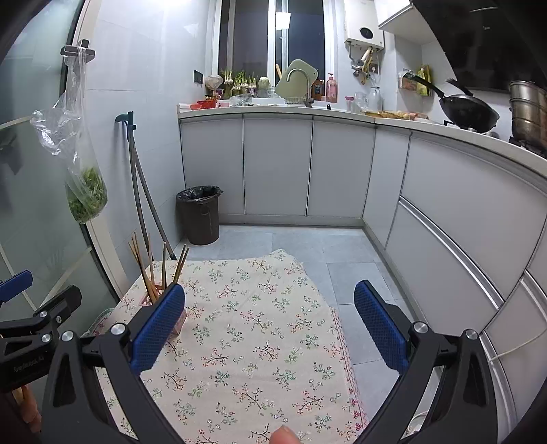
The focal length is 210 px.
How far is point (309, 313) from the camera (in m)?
0.490
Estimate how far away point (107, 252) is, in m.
0.482
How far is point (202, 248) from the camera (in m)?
1.199
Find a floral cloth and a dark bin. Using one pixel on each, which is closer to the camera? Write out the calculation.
Floral cloth: pixel (257, 359), depth ≈ 38.1 cm
Dark bin: pixel (196, 202), depth ≈ 107.3 cm
Depths: 38.1 < 107.3
Closer to the camera: floral cloth
